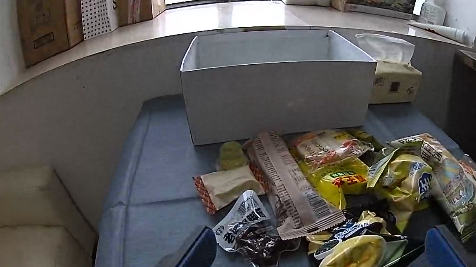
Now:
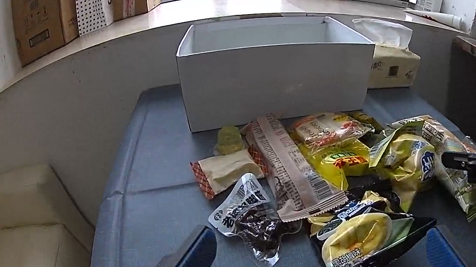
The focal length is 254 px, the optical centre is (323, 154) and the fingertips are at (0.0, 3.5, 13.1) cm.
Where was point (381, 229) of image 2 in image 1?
[376, 251]
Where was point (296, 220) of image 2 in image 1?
[295, 238]
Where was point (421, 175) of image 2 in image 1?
[417, 196]
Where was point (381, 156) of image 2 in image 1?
[379, 177]
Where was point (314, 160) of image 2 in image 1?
[314, 178]
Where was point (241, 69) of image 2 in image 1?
[243, 86]
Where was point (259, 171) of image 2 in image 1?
[260, 187]
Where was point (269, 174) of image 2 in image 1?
[269, 191]
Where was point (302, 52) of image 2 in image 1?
[305, 68]
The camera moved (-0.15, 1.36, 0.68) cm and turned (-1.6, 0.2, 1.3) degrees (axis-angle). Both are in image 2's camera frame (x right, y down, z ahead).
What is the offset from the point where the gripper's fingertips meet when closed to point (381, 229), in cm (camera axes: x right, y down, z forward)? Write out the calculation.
In image 1: (376, 251)
Lens distortion: too large to triangulate
Estimated depth ≈ 19.0 cm
Right of the camera ≈ 4.6 cm
Down from the camera ≈ 5.9 cm
From the fingertips = (right, down, depth) − fingertips = (4.6, 5.9, 19.0) − (0.0, 3.5, 13.1) = (4.6, 2.4, 5.9) cm
If I closed now, would that point be between the fingertips? no
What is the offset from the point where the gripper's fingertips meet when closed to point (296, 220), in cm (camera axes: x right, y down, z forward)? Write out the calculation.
In image 1: (295, 238)
Lens distortion: too large to triangulate
Estimated depth ≈ 23.9 cm
Right of the camera ≈ -2.5 cm
Down from the camera ≈ 6.4 cm
From the fingertips = (right, down, depth) − fingertips = (-2.5, 6.4, 23.9) − (0.0, 3.5, 13.1) = (-2.5, 2.9, 10.8) cm
If I closed now, would that point be between the fingertips? no
